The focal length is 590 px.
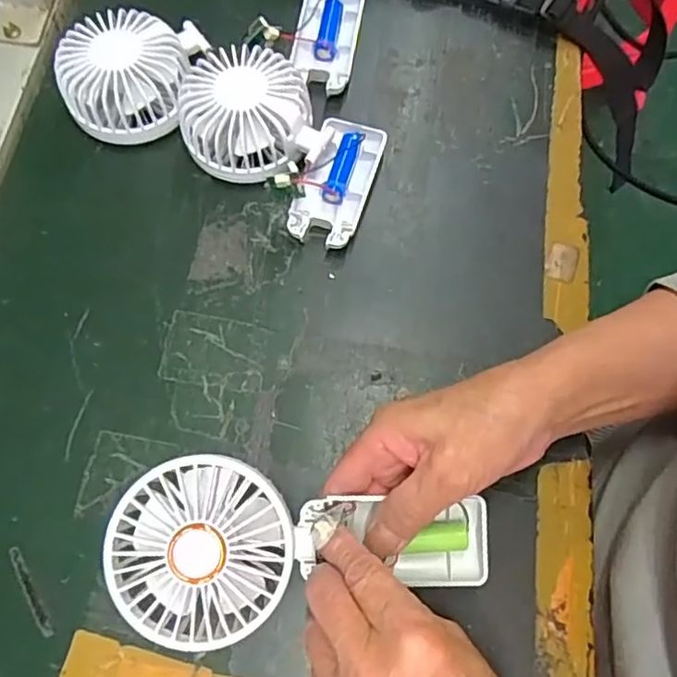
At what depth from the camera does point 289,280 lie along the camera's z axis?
0.383 meters

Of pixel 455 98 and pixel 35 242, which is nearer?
pixel 35 242

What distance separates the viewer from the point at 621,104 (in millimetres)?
492

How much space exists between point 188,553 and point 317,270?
7.45 inches

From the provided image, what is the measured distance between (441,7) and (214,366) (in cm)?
33.3

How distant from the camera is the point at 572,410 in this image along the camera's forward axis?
0.294 metres

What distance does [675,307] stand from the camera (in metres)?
0.316

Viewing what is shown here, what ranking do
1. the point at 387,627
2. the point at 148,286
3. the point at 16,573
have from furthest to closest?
the point at 148,286 → the point at 16,573 → the point at 387,627

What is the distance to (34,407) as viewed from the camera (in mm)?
352

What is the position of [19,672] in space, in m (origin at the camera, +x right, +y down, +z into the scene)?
(-0.162, 0.170, 0.302)

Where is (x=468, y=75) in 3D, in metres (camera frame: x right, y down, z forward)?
(0.096, -0.195, 0.440)

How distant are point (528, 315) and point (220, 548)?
229 mm

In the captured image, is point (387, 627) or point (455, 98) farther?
point (455, 98)

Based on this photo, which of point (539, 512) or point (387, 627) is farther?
point (539, 512)

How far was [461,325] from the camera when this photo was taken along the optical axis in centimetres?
37.5

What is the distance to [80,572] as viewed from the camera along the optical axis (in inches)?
12.56

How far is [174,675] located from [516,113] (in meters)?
0.414

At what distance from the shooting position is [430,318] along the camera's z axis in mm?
376

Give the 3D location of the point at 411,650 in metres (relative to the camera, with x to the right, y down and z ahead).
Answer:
(0.027, 0.116, 0.221)

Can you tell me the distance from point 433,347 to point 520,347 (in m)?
0.054

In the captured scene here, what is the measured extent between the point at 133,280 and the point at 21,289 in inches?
2.74

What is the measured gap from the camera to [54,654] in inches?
12.04

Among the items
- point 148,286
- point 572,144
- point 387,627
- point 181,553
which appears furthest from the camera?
point 572,144
